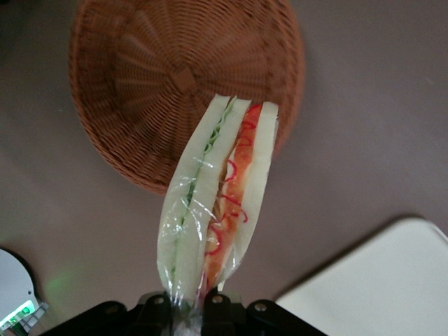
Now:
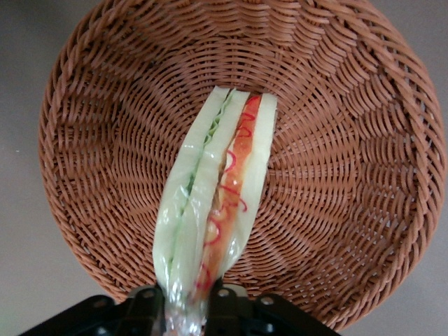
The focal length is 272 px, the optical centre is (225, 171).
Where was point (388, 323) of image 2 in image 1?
[325, 165]
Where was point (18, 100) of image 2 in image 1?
[56, 73]
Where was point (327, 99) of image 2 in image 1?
[230, 9]
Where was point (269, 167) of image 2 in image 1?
[210, 67]
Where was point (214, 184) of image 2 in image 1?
moved
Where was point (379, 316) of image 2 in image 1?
[318, 161]
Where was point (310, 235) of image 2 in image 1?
hidden
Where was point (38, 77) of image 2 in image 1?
[64, 54]
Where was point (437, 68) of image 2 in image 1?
out of view
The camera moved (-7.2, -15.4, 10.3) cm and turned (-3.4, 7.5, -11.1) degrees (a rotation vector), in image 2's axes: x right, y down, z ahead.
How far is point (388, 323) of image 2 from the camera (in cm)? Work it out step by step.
In image 1: (325, 165)
Lens distortion: small
Without the rotation = (325, 165) rotated by (3.4, -7.5, 11.1) degrees = (287, 165)
Shift in y = 165 - 323 = -158 px
Pixels from centre = 165 - 171 = -6 px
Depth = (focal length * move down - pixels from centre * move ahead) / shift = (272 * (-15.4) - (-6) * 10.3) / (-158) = (-4188.8 - (-61.8)) / (-158) = -4127 / (-158) = 26.1 cm
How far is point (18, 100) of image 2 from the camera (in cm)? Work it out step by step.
In image 1: (56, 73)
Lens distortion: small
Without the rotation = (56, 73) rotated by (3.4, -7.5, 11.1) degrees = (24, 5)
Shift in y = 5 - 100 = -95 px
Pixels from centre = 5 - 171 = -166 px
Depth = (focal length * move down - pixels from centre * move ahead) / shift = (272 * (-15.4) - (-166) * 10.3) / (-95) = (-4188.8 - (-1709.8)) / (-95) = -2479 / (-95) = 26.1 cm
